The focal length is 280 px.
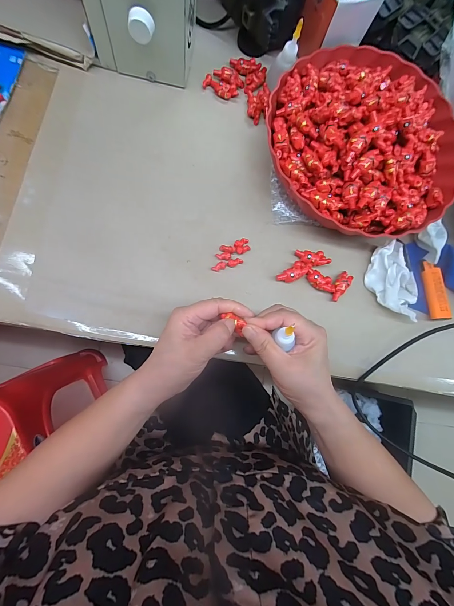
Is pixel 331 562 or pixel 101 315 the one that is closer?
pixel 331 562

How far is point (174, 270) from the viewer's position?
1.057 ft

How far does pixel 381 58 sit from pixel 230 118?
204mm

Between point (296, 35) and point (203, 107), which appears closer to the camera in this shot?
point (296, 35)

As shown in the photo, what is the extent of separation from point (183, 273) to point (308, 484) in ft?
0.79

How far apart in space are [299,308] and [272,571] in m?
0.24

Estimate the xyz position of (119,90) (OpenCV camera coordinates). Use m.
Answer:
(-0.138, -0.273, 0.356)

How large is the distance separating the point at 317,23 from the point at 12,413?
758mm

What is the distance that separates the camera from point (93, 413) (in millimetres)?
265

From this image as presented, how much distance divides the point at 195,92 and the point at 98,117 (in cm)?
13.1

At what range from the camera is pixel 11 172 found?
1.031ft

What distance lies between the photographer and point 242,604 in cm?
15.8

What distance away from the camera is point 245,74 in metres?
0.38

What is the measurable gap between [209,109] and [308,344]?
33.3 cm

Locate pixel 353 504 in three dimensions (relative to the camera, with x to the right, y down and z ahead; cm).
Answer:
(10.1, 16.1, 22.2)

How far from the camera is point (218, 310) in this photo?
0.894ft

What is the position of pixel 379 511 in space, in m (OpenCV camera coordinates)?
(0.133, 0.181, 0.241)

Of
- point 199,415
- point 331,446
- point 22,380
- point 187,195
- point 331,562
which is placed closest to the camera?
point 331,562

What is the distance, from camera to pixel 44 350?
3.611 ft

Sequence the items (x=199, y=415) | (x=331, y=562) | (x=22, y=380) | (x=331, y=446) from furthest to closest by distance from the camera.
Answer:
(x=22, y=380)
(x=199, y=415)
(x=331, y=446)
(x=331, y=562)

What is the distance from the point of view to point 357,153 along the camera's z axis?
11.74 inches

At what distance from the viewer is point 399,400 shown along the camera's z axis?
97.0 cm

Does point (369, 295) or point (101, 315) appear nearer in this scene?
point (101, 315)
